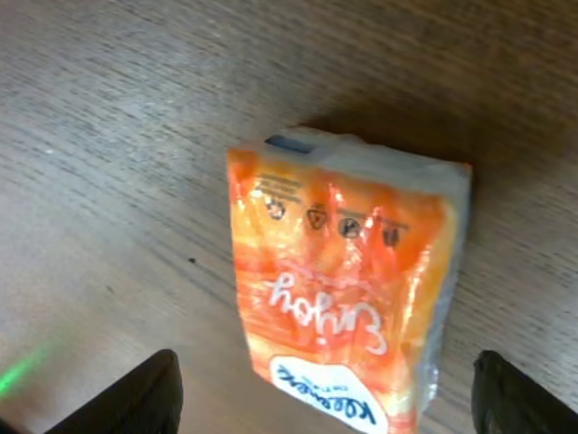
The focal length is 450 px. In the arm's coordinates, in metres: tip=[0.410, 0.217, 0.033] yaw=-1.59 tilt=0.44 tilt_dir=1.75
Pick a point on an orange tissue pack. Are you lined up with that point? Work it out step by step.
Orange tissue pack: at (346, 288)
Where the gripper would land: (336, 347)
Error right in the picture ≈ 0.001 m
Error up in the picture ≈ 0.016 m
Picture right, in the arm's axes = (cos(yaw), sin(yaw)) = (cos(-1.59), sin(-1.59)) = (-0.019, -1.000)
Picture up, in the arm's axes = (-sin(yaw), cos(yaw)) = (1.000, -0.019)
Move = error right × picture right + error up × picture up = 0.001 × (-0.019, -1.000) + 0.016 × (1.000, -0.019) = (0.016, -0.001) m
Goal = tip + move = (0.410, 0.217) + (0.016, -0.001) = (0.426, 0.216) m
Length of the move = √(0.016² + (-0.001)²) = 0.016 m
Lined up (within 0.02 m)? 0.016 < 0.02, so yes
